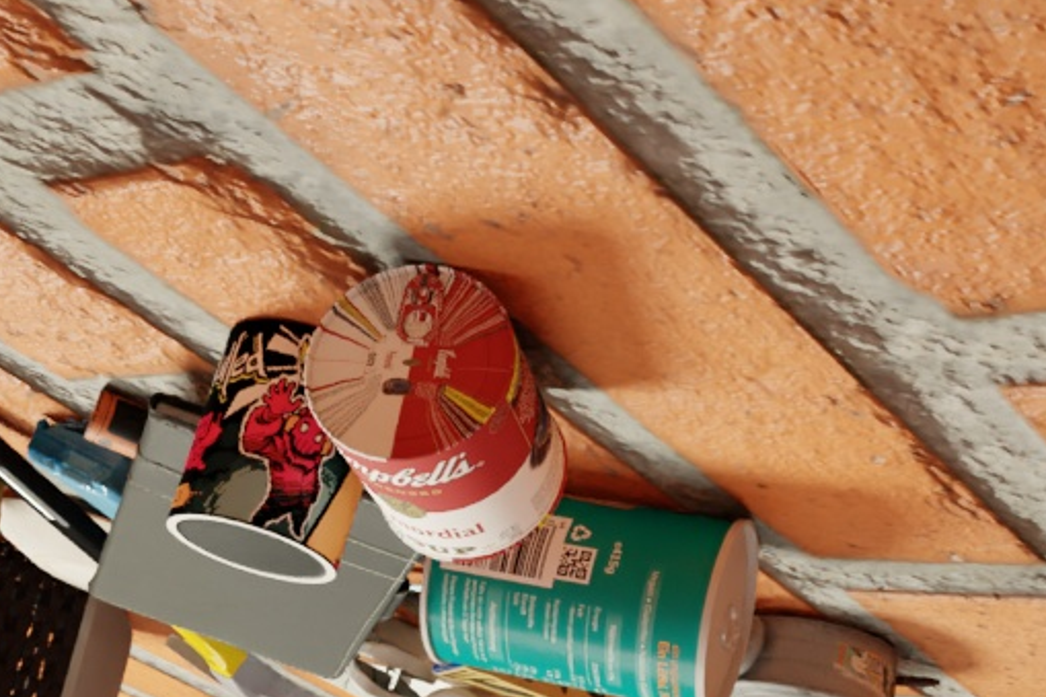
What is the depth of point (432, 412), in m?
0.748
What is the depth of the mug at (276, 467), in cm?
89.2
